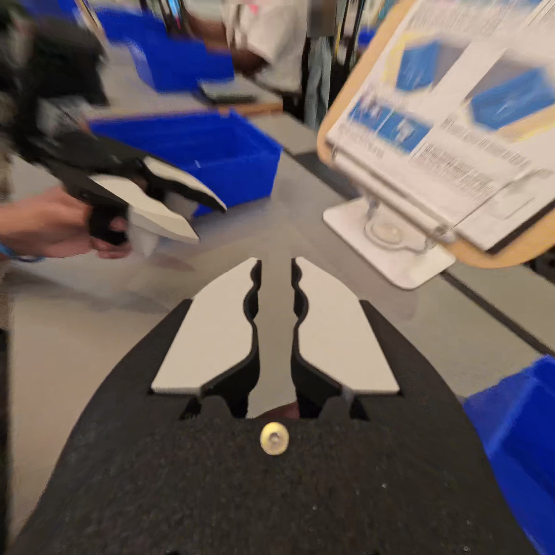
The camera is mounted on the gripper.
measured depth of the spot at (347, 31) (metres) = 0.947
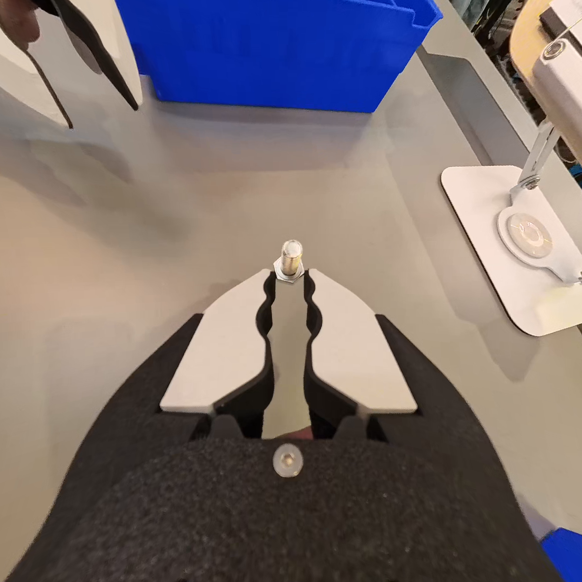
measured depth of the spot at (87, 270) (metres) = 0.185
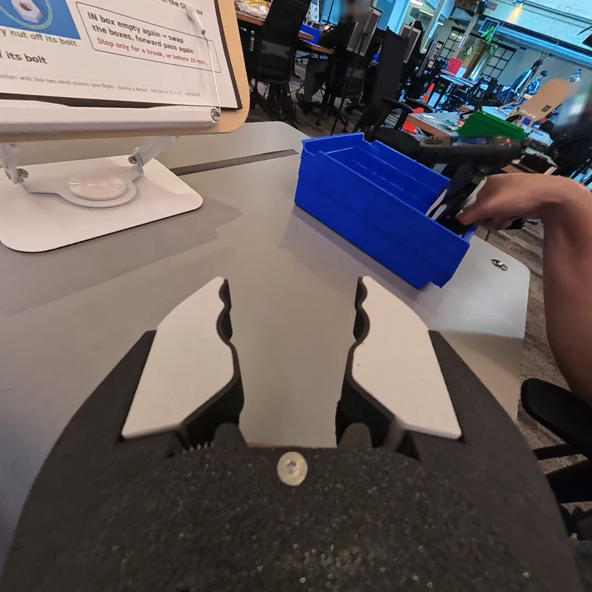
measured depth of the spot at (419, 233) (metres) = 0.339
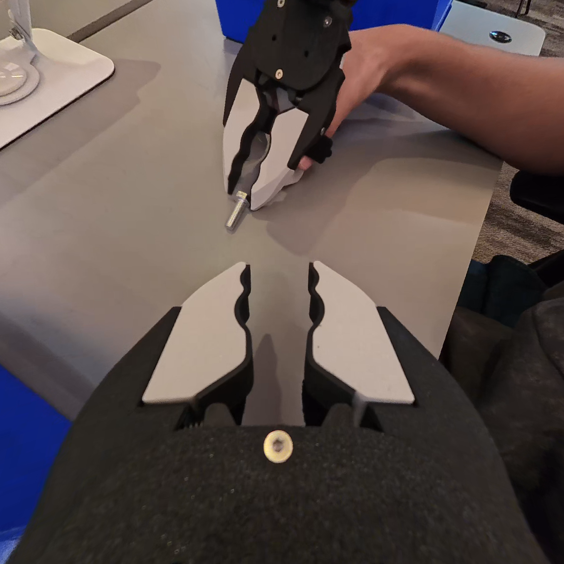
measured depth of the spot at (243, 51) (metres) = 0.192
